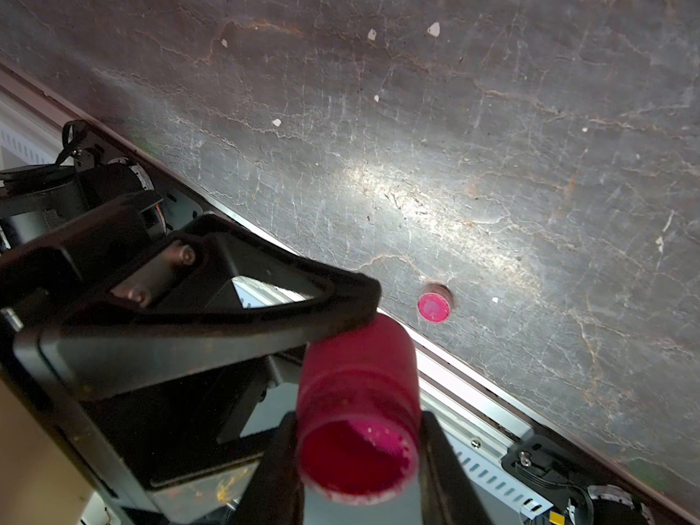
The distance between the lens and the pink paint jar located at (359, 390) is 8.0 cm.
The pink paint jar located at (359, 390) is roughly 2.9 cm across.
